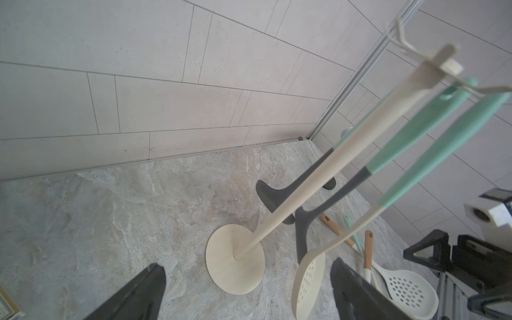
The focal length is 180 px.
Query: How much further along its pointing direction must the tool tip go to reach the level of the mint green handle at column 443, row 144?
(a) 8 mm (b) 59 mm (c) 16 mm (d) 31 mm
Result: b
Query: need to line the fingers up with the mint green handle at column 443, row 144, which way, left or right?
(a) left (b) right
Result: b
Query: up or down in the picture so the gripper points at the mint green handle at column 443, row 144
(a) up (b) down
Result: a
